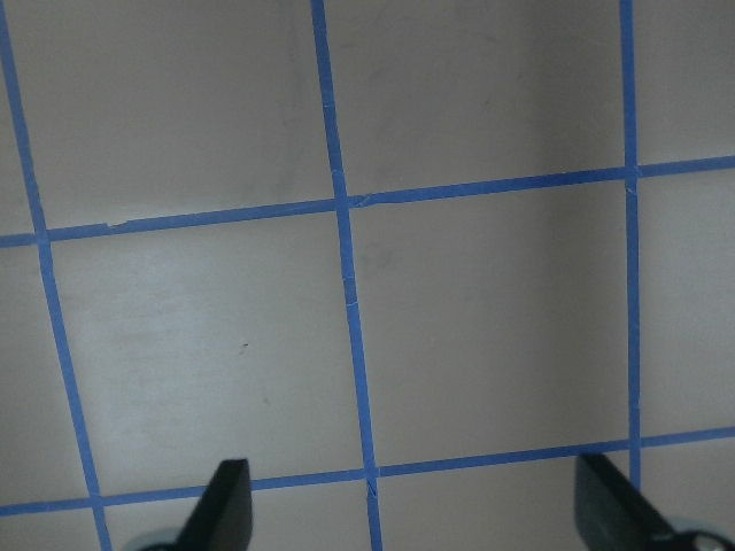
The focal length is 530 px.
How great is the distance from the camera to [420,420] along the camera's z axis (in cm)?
47.0

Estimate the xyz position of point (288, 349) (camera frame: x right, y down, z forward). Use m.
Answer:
(-0.069, 0.063, 0.456)

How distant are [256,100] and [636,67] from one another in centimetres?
30.3

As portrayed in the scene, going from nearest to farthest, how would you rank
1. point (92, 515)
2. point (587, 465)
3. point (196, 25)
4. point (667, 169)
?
point (587, 465) < point (196, 25) < point (667, 169) < point (92, 515)

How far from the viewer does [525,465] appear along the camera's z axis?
479 millimetres

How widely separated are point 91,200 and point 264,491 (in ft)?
0.952

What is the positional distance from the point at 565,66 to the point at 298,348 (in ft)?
1.037

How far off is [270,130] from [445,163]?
14.2 cm

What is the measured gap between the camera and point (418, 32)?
0.415 meters

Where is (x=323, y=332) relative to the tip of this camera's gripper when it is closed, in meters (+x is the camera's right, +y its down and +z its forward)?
(-0.051, -0.009, 0.294)

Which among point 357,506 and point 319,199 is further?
point 357,506

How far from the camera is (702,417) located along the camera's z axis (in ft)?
1.559

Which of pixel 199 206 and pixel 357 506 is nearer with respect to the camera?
pixel 199 206

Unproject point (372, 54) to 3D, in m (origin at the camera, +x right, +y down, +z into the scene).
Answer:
(0.002, -0.173, 0.417)

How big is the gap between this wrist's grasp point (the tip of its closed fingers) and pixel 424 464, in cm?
33.8

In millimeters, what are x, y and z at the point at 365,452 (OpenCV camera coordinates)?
(-4, 157, 474)

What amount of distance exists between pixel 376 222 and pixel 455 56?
0.470 ft

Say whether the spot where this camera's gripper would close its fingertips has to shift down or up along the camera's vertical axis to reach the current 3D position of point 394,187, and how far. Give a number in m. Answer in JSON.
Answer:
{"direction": "up", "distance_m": 0.129}

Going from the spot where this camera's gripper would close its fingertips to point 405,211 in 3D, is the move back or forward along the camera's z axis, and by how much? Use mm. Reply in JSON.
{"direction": "forward", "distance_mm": 278}

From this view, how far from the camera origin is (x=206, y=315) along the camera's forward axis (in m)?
0.449

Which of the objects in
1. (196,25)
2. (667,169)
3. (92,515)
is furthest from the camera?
(92,515)

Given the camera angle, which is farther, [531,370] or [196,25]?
[531,370]

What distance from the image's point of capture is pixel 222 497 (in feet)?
0.404

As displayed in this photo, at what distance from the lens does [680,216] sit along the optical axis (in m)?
0.444

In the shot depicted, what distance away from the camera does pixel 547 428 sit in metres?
0.474

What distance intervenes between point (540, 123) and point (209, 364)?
339mm

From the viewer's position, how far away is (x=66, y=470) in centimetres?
47.0
